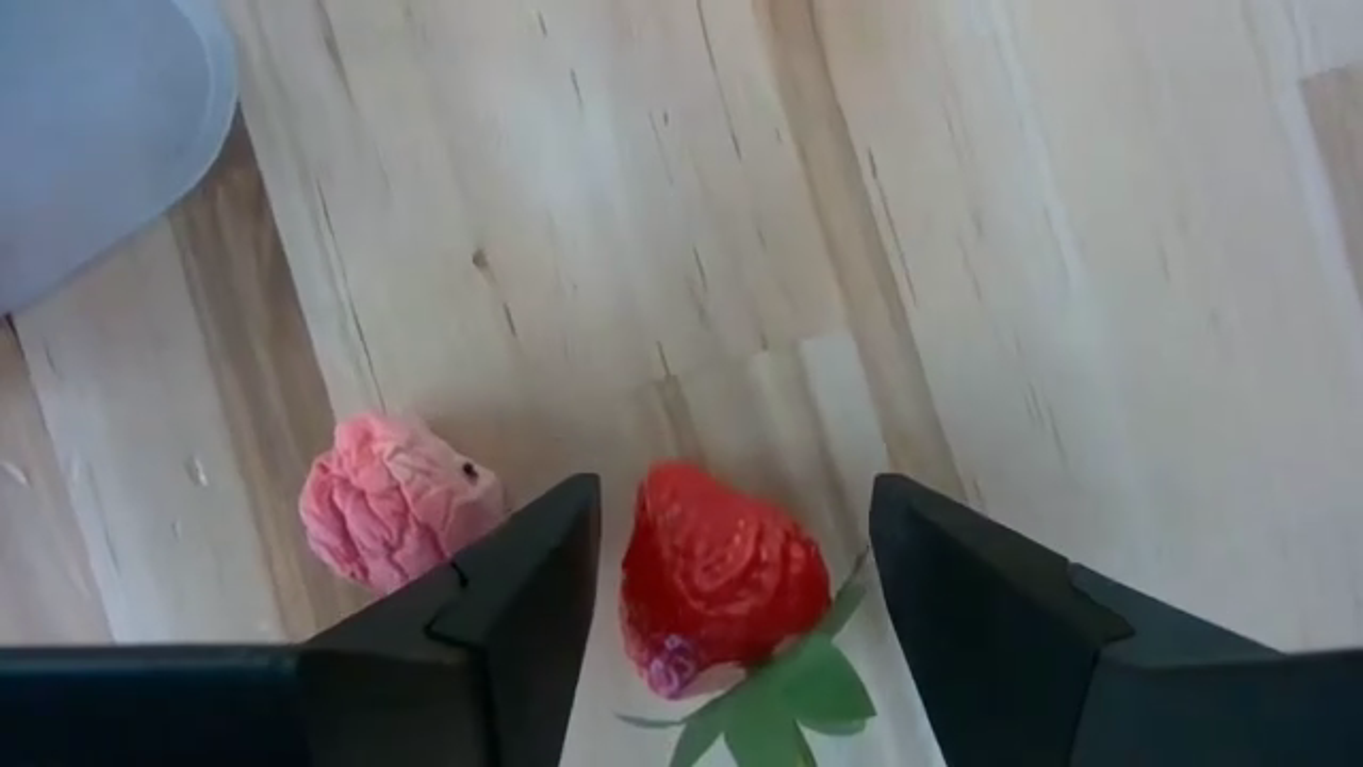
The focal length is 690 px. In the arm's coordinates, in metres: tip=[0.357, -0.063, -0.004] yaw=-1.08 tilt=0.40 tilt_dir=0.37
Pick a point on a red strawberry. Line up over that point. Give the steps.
Red strawberry: at (727, 574)
Going straight down, the gripper lands at: (750, 510)
Error right in the image ~ -0.005 m
Error up in the image ~ -0.007 m
Image right, in the arm's axes = (cos(yaw), sin(yaw)) = (cos(-1.08), sin(-1.08)) = (0.471, -0.882)
Image up, in the arm's axes = (-sin(yaw), cos(yaw)) = (0.882, 0.471)
Move = error right * image right + error up * image up = -0.005 * (0.471, -0.882) + (-0.007) * (0.882, 0.471) = (-0.009, 0.001) m
Goal = tip + move = (0.357, -0.063) + (-0.009, 0.001) = (0.348, -0.062) m
Distance to move = sqrt((-0.009)**2 + 0.001**2) = 0.009 m
Lined up before moving (within 0.02 m)? 0.009 < 0.02, so yes
